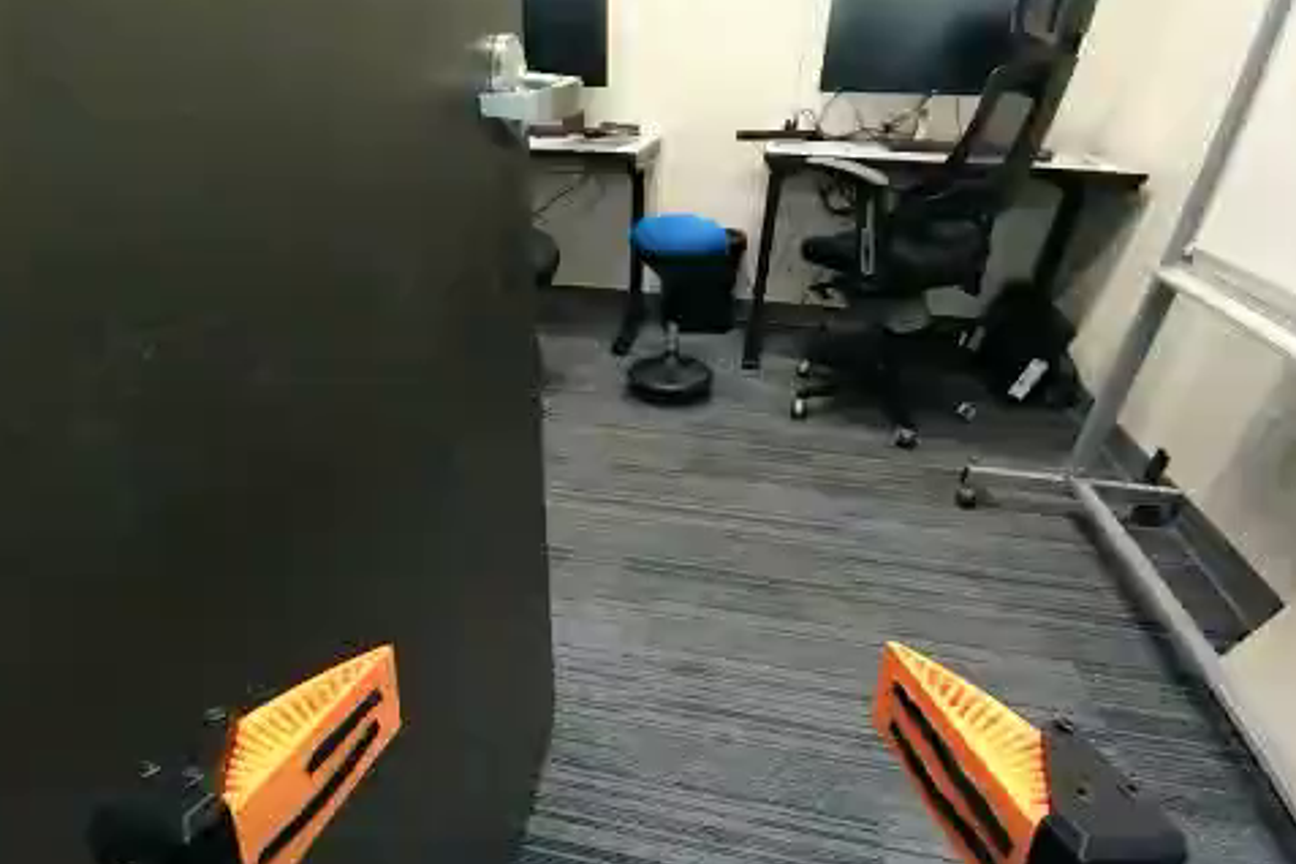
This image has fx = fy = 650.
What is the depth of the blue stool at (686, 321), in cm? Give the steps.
Real size ≈ 60.7 cm
Endpoints: (685, 403), (689, 216)
Size in the image = √((689 − 685)² + (403 − 216)²) = 187 px
Distance = focal length × real size ÷ size in the image = 650 × 60.7 ÷ 187 = 211.0 cm
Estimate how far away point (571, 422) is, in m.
2.229
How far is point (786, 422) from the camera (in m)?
2.252
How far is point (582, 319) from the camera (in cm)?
309.0
